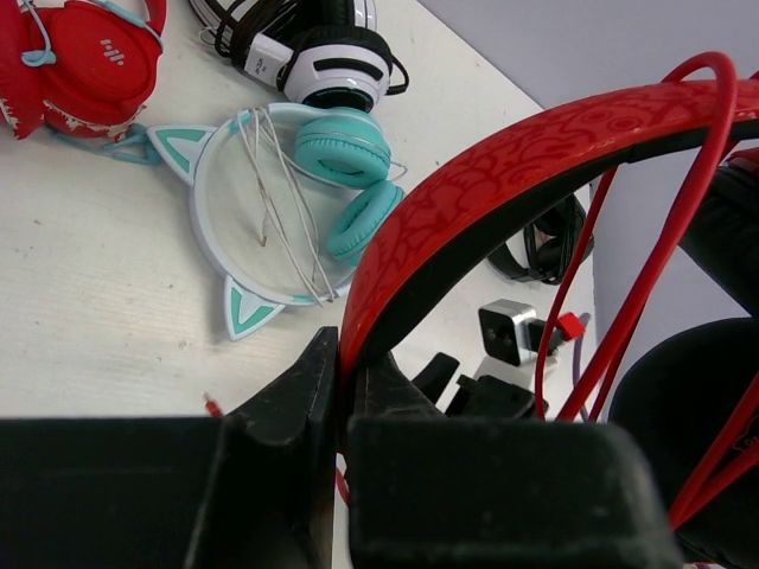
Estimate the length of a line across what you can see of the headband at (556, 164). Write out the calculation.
Actual size ≈ 8.6 cm
Endpoints: (346, 305), (684, 80)
Size in the image = sqrt((684 - 346)^2 + (305 - 80)^2) = 406 px
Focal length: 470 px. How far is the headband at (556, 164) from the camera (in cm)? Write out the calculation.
Depth = focal length * actual size / size in the image = 470 * 8.6 / 406 = 10.0 cm
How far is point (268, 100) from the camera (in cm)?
43.8
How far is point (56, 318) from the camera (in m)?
0.308
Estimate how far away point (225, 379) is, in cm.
37.2
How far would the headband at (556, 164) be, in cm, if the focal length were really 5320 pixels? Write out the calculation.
Depth = focal length * actual size / size in the image = 5320 * 8.6 / 406 = 112.7 cm
